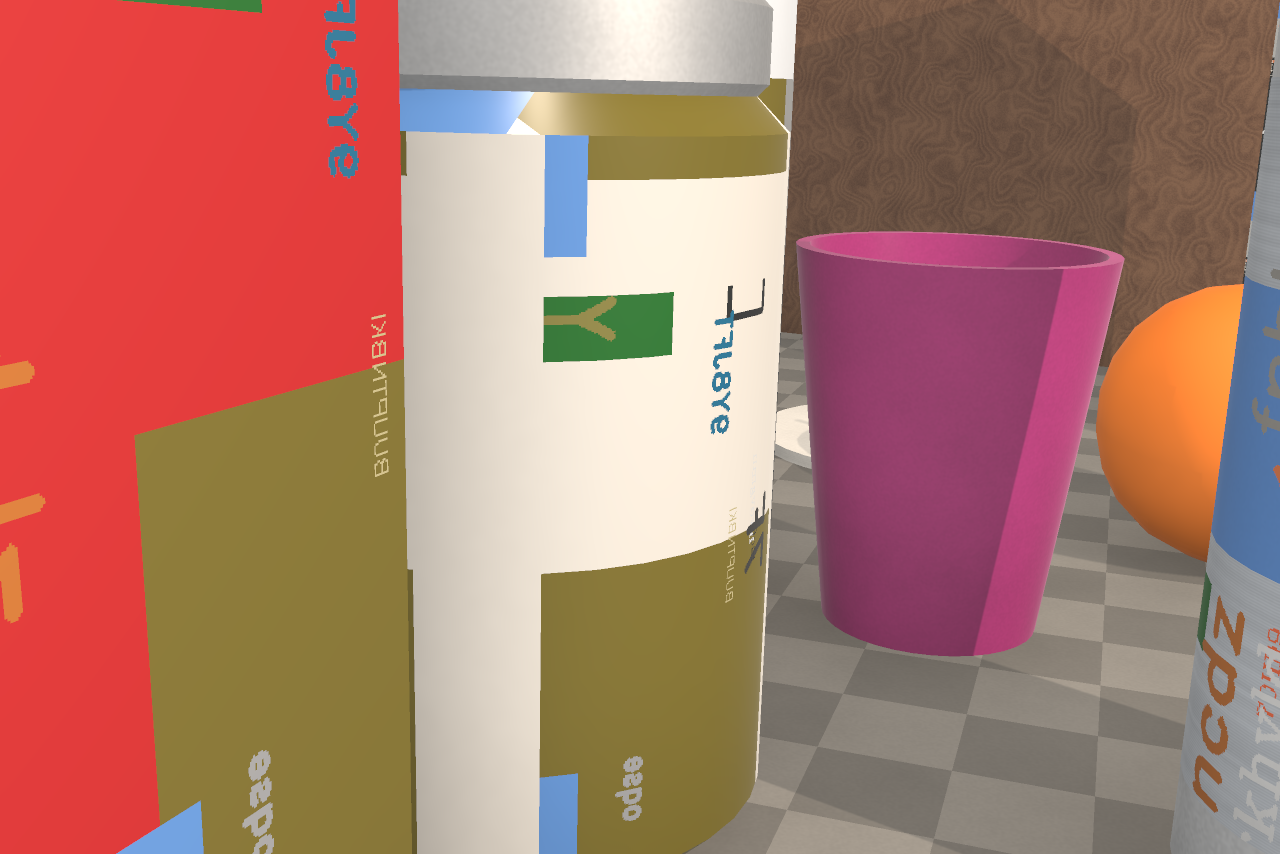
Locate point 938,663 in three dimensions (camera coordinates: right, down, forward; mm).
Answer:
(65, 51, 296)

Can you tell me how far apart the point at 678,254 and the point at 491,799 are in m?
0.081

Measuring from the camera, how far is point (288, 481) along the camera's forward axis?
13.3 centimetres

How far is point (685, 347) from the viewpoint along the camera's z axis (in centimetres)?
18.8

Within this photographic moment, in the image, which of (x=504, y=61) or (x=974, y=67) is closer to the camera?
(x=504, y=61)

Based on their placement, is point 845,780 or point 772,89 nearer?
point 845,780

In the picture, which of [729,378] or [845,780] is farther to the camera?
[845,780]

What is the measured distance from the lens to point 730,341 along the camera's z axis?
0.638 feet

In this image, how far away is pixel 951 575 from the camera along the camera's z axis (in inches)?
11.54

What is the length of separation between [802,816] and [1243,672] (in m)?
0.076

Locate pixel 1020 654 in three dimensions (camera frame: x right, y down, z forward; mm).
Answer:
(84, 50, 302)

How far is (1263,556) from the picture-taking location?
19.3 centimetres

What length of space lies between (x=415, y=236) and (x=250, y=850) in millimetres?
79

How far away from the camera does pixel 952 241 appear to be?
33.4 centimetres

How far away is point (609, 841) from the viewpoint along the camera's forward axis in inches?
7.89

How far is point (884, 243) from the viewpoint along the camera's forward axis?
1.093 feet

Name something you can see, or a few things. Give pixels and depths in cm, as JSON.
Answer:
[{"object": "jar", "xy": [587, 416], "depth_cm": 18.3}]

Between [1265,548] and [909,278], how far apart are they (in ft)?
0.327
